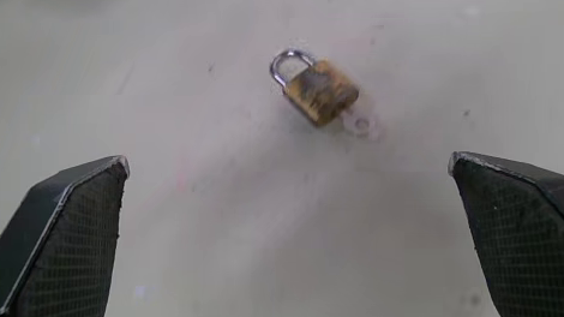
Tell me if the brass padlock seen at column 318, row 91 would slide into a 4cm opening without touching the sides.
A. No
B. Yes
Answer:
B. Yes
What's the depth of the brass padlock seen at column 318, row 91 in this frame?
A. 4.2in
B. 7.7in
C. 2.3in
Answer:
B. 7.7in
